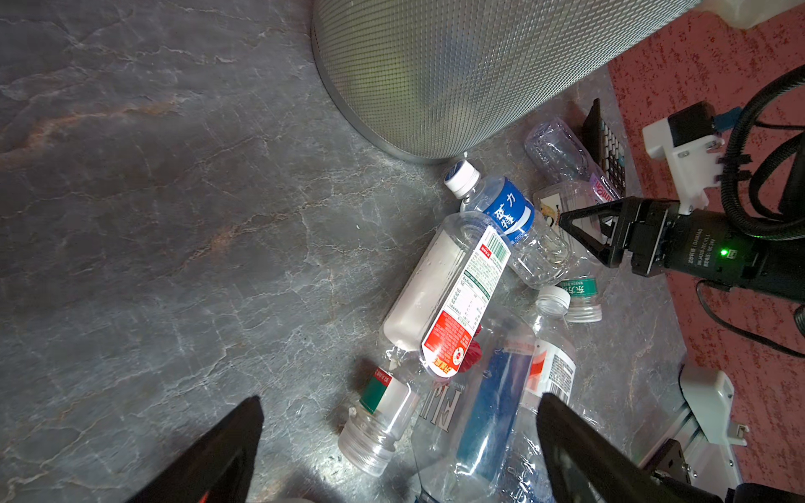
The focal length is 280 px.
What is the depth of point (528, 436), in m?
0.241
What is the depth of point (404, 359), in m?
0.263
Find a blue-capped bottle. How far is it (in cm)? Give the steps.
Location: (490, 194)
Edges: (456, 163), (560, 279)
Size in pixels = √((560 - 456)² + (279 - 163)²) = 156 px
True size ≈ 16.3 cm
Distance from the camera = focal length · true size / size in pixels = 280 · 16.3 / 156 = 29.3 cm
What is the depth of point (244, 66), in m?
0.240
